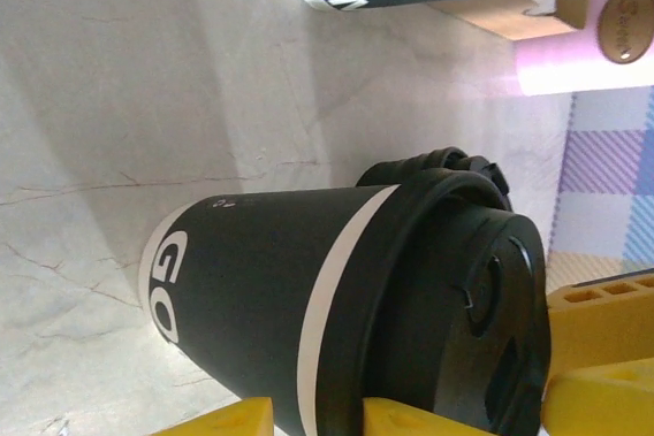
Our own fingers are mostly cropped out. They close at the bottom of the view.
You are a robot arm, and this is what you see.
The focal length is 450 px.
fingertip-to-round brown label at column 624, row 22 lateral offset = right: 9.7 inches
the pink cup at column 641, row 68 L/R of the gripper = right
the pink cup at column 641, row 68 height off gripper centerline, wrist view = up: 1.8 inches
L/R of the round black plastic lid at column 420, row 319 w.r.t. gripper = right
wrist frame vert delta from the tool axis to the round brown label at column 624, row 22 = up: 3.1 inches
